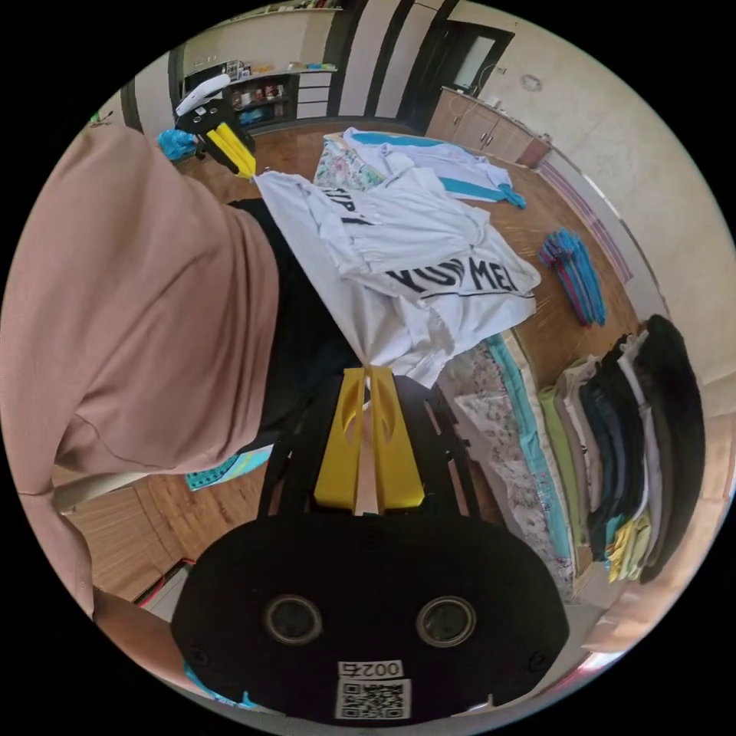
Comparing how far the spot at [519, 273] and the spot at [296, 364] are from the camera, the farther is the spot at [519, 273].
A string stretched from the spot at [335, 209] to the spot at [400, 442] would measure 58.1 cm.
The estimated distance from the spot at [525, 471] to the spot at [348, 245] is 95.7 cm.
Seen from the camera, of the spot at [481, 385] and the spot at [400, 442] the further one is the spot at [481, 385].
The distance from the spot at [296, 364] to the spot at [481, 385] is 68.3 cm.
